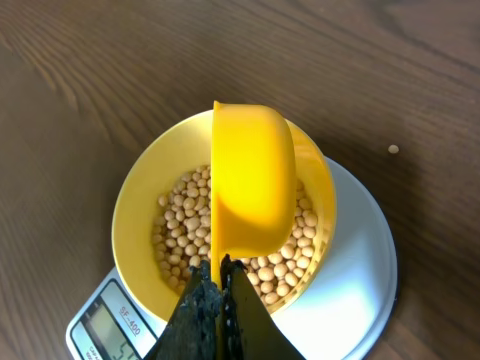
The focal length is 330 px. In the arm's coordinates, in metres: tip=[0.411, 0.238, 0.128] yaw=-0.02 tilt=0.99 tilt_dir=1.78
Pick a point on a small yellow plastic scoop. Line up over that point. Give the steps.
Small yellow plastic scoop: pixel (253, 195)
Going straight down, the gripper lands at: (277, 333)
Offset right in the picture: about 0.014 m, after correcting for the viewing angle (in raw pixels, the point is left of the landing spot)
Offset up in the picture: about 0.032 m
Picture right, in the arm's axes = (cos(yaw), sin(yaw)) = (cos(-0.02), sin(-0.02)) = (1.000, -0.020)
Picture up, in the arm's axes = (-sin(yaw), cos(yaw)) = (0.020, 1.000)
Move = offset right * picture right + offset up * picture up = 0.014 * (1.000, -0.020) + 0.032 * (0.020, 1.000) = (0.015, 0.032) m
Goal = tip + move = (0.411, 0.238) + (0.015, 0.032) = (0.426, 0.270) m
Distance to move = sqrt(0.015^2 + 0.032^2) = 0.035 m
Already lined up (within 0.02 m)? 0.035 >= 0.02, so no
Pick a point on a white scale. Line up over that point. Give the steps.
White scale: pixel (333, 321)
Going straight down, the gripper lands at: (277, 333)
Offset right in the picture: about 0.034 m
Offset up in the picture: about 0.002 m
Picture right, in the arm's axes = (cos(yaw), sin(yaw)) = (cos(-0.02), sin(-0.02)) = (1.000, -0.020)
Picture up, in the arm's axes = (-sin(yaw), cos(yaw)) = (0.020, 1.000)
Move = offset right * picture right + offset up * picture up = 0.034 * (1.000, -0.020) + 0.002 * (0.020, 1.000) = (0.034, 0.001) m
Goal = tip + move = (0.411, 0.238) + (0.034, 0.001) = (0.445, 0.239) m
Distance to move = sqrt(0.034^2 + 0.001^2) = 0.034 m
Already lined up (within 0.02 m)? 0.034 >= 0.02, so no
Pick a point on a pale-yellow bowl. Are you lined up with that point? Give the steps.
Pale-yellow bowl: pixel (177, 153)
Going straight down, the gripper lands at: (277, 333)
Offset right in the picture: about -0.041 m
Offset up in the picture: about 0.096 m
Picture right, in the arm's axes = (cos(yaw), sin(yaw)) = (cos(-0.02), sin(-0.02)) = (1.000, -0.020)
Picture up, in the arm's axes = (-sin(yaw), cos(yaw)) = (0.020, 1.000)
Move = offset right * picture right + offset up * picture up = -0.041 * (1.000, -0.020) + 0.096 * (0.020, 1.000) = (-0.039, 0.097) m
Goal = tip + move = (0.411, 0.238) + (-0.039, 0.097) = (0.372, 0.335) m
Distance to move = sqrt((-0.039)^2 + 0.097^2) = 0.105 m
Lined up (within 0.02 m)? 0.105 >= 0.02, so no
